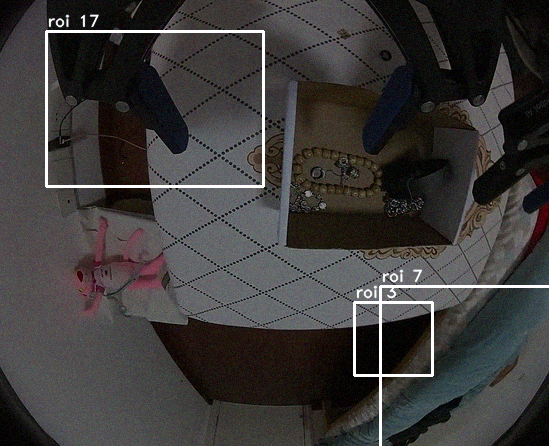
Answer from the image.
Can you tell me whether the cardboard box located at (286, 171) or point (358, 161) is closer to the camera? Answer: the cardboard box located at (286, 171)
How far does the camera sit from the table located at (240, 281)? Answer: 10.1 inches
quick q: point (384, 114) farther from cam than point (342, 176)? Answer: no
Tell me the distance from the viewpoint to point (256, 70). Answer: 6.7 inches
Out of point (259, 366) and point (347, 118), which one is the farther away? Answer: point (259, 366)
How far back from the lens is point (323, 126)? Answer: 7.4 inches
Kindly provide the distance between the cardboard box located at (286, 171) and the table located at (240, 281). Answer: 6.8 inches
